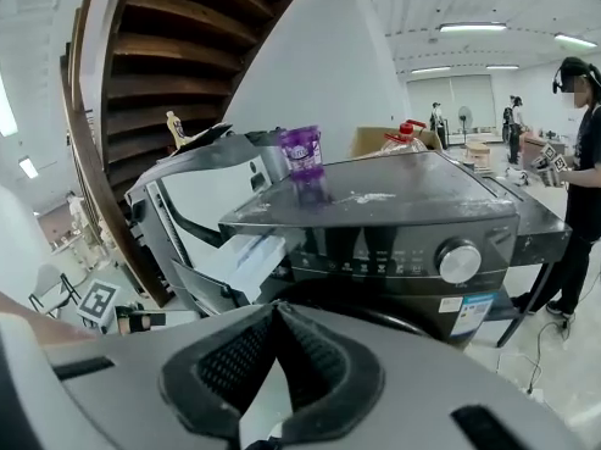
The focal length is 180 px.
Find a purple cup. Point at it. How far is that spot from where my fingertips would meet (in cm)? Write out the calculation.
Where the fingertips would meet: at (266, 301), depth: about 10.7 cm
Purple cup: at (300, 144), depth: about 63.9 cm
Ahead = object depth - fingertip depth = 63.9 - 10.7 = 53.2 cm
Right of the fingertips: about 8.7 cm
Down from the fingertips: about -30.5 cm
Straight-line distance = sqrt(ahead^2 + right^2 + down^2) = sqrt(53.2^2 + 8.7^2 + (-30.5)^2) = 61.9 cm
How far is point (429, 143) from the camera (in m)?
0.94
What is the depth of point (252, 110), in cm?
168.9
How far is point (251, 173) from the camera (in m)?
0.81
